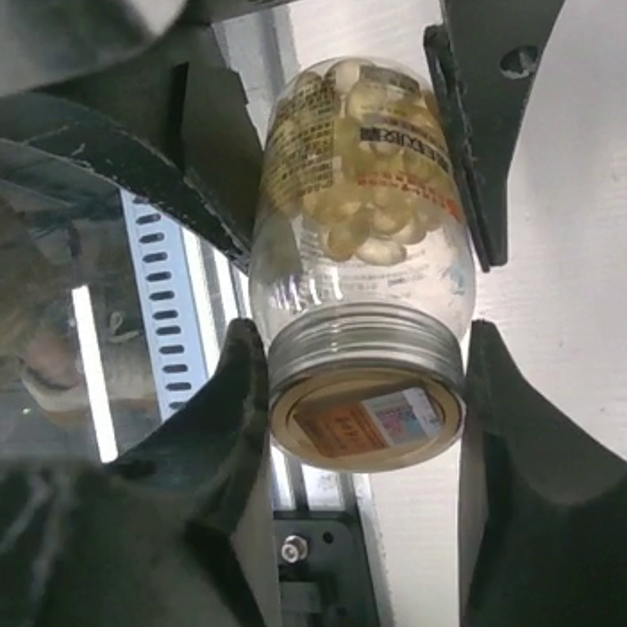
Prompt: How far sideways must you move the gripper to be aligned with the label located at <411, 408>? No need to be exact. Reply in plain English.
Response: The off-center distance of the label located at <411, 408> from the gripper centerline is 5 mm to the right.

Prompt: How far away does the bottle located at <359, 259> sit from the point where this was shot? No need to be exact. Reply in plain English.
Response: Relative to the camera, the bottle located at <359, 259> sits at a depth of 135 mm.

Prompt: To get my fingers lined up with the bottle located at <359, 259>, which way and how far do I move sideways? No need to be exact. Reply in plain English.
Response: The left/right displacement of the bottle located at <359, 259> relative to the tool tip is 4 mm to the left.

